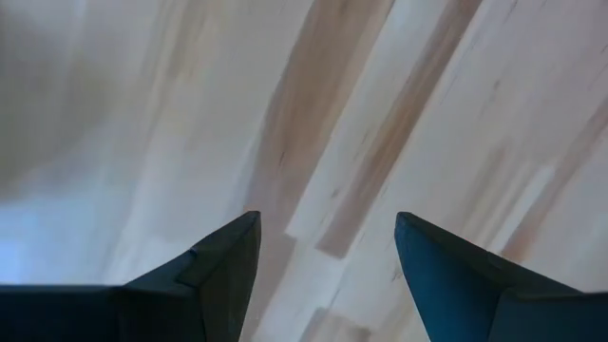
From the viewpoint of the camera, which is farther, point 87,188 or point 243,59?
point 87,188

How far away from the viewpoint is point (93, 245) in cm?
22.7

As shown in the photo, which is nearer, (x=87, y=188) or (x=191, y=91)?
(x=191, y=91)

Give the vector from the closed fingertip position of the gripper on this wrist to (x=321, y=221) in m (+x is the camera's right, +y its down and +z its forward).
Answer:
(0.000, 0.013, 0.096)

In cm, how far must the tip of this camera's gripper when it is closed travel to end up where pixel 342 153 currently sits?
9.3

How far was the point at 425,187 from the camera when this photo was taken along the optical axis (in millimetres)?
194

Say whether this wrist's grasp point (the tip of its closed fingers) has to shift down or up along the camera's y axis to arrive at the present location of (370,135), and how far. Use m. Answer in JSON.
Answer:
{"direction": "up", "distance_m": 0.043}

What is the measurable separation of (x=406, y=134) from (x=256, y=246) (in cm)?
12.9

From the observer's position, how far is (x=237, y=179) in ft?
0.675

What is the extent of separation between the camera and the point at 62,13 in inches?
7.75

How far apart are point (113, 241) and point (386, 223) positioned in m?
0.196

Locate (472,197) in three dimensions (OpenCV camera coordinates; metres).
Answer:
(0.105, 0.014, 0.193)

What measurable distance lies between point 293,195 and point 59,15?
0.191 m

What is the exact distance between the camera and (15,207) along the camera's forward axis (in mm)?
227

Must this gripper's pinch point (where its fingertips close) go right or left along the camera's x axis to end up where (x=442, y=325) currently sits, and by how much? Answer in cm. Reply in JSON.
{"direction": "right", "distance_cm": 2.5}

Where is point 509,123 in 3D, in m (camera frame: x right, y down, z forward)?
(0.122, -0.030, 0.182)

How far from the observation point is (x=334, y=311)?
21.7 cm

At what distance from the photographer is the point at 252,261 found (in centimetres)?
9.4

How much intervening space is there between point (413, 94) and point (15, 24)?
0.261 meters

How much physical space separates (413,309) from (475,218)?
75mm

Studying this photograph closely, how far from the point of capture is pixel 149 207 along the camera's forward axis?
216 millimetres

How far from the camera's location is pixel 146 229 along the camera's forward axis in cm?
22.0

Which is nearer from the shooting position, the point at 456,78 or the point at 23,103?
the point at 456,78

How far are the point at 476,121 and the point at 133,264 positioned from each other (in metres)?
0.254

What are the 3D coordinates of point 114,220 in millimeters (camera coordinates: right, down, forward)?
(-139, 34, 221)
